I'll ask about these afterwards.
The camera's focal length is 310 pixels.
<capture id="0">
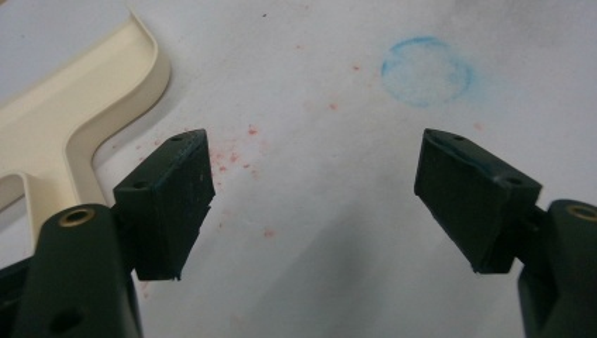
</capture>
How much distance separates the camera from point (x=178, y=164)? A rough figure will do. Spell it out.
nine centimetres

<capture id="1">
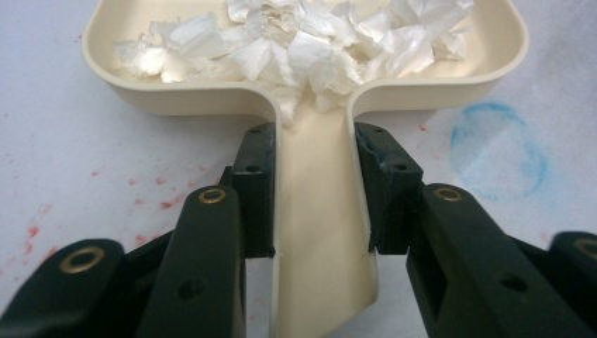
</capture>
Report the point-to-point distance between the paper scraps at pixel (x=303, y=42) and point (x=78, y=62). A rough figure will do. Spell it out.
twelve centimetres

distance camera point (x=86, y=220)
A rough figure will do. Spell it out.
thirteen centimetres

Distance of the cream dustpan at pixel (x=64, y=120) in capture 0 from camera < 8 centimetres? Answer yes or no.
no

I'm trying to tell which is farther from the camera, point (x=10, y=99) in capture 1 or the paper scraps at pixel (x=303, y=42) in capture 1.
point (x=10, y=99) in capture 1

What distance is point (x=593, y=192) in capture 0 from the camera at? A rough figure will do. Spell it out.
twelve centimetres

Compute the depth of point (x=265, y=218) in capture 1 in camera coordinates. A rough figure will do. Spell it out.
eight centimetres

